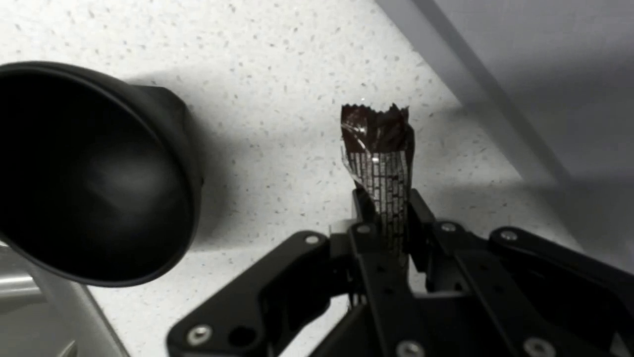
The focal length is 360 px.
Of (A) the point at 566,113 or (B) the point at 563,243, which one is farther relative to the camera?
(B) the point at 563,243

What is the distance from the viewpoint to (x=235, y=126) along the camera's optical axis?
0.719 ft

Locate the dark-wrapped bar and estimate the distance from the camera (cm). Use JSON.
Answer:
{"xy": [386, 171], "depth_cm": 14.8}

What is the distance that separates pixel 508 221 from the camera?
0.227 metres

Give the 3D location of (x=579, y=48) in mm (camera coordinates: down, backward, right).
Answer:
(-62, -177, 127)

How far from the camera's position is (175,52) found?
203 millimetres

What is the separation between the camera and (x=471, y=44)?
182 mm

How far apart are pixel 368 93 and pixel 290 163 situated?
0.064m

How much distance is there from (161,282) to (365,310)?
246 millimetres

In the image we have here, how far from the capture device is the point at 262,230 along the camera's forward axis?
250 millimetres

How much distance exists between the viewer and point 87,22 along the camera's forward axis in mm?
201

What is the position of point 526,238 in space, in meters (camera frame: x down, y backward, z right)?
(0.021, -0.118, 0.067)

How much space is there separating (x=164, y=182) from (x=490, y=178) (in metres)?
0.200

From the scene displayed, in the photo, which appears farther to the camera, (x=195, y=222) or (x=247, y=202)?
(x=247, y=202)

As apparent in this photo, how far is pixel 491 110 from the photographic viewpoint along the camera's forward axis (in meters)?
0.180

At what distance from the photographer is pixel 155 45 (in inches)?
7.99

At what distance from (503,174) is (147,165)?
8.52 inches

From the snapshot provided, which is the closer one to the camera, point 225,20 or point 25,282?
point 225,20
